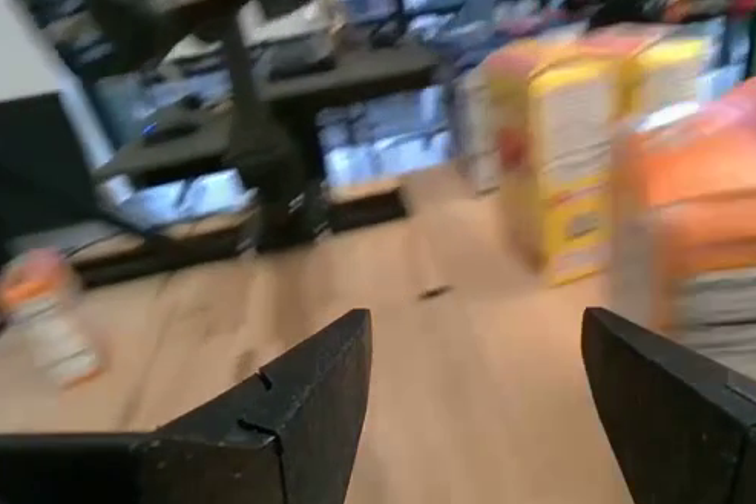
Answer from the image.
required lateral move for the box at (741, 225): right
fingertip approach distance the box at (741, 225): 2.0 cm
